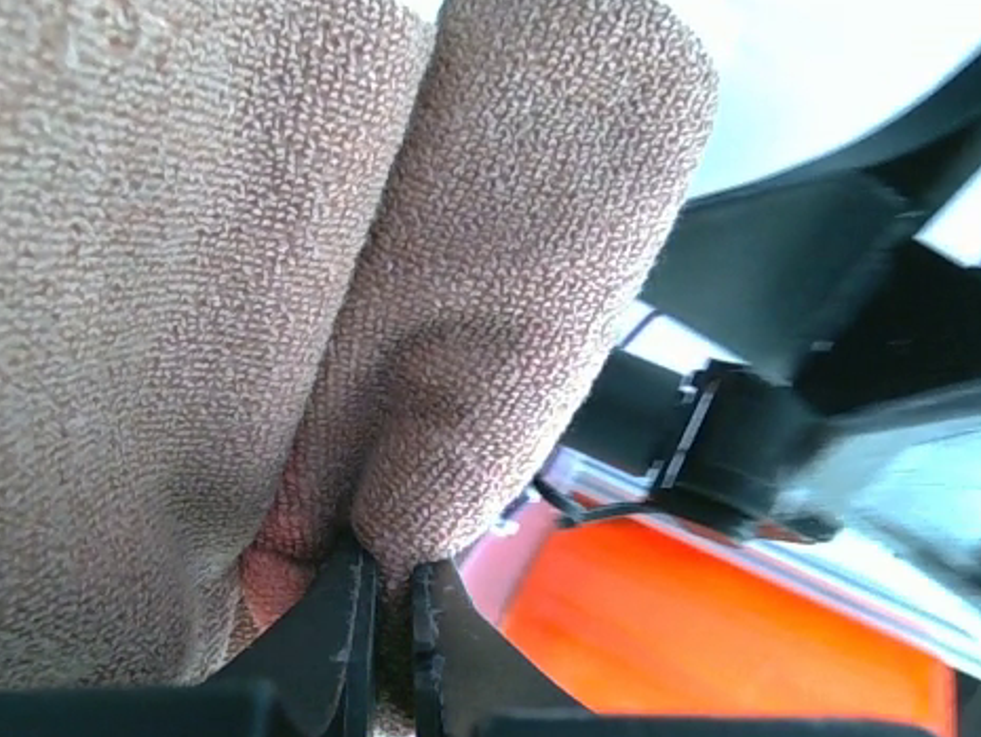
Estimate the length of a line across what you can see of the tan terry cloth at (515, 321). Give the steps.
Actual size ≈ 4.0 cm
Opposite edges: (359, 265), (606, 354)
Size in the image = √((606 − 359)² + (354 − 265)²) = 263 px
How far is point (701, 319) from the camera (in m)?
0.21
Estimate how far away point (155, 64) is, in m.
0.08
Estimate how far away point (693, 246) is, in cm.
19.7
